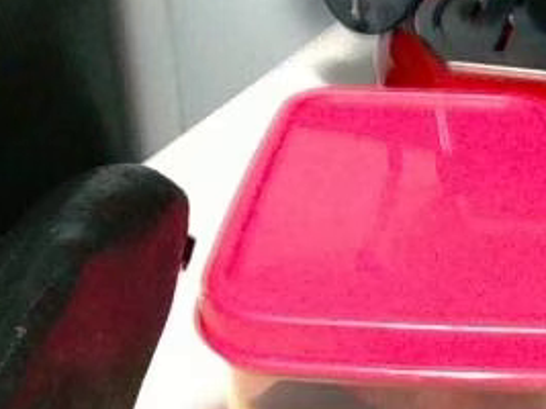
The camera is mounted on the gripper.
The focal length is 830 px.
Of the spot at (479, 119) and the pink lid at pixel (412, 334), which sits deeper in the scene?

spot at (479, 119)

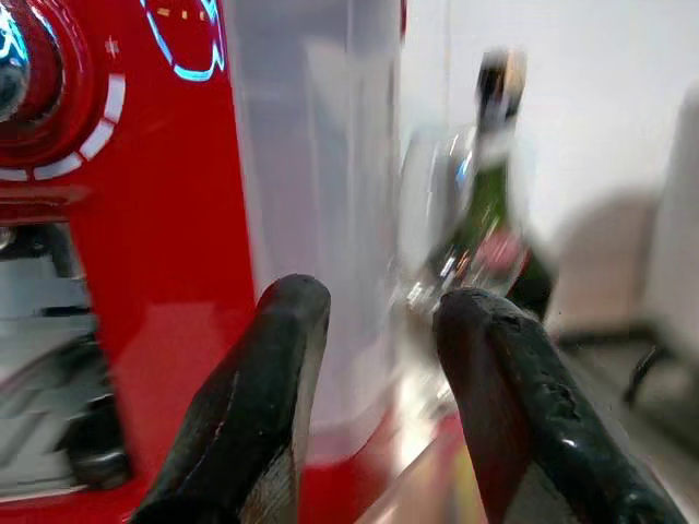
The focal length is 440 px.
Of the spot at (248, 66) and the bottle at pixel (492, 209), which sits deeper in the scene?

bottle at pixel (492, 209)

